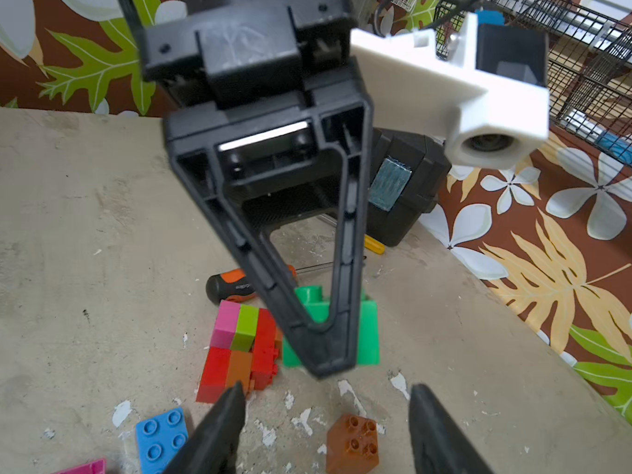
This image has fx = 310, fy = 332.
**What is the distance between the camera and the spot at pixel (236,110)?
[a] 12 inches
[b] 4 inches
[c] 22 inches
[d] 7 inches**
b

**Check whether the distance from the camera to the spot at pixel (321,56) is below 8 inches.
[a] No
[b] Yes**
b

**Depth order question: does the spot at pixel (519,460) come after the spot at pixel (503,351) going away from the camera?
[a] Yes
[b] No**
b

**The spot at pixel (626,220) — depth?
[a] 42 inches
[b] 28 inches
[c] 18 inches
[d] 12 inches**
c

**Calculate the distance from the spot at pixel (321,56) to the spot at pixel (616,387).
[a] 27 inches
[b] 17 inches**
a

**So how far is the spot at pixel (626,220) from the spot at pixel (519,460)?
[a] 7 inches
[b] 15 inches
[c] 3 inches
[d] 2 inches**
b

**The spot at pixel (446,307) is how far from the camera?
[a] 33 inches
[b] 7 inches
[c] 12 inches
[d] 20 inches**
d

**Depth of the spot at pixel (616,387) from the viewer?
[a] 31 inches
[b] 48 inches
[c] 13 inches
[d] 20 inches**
d

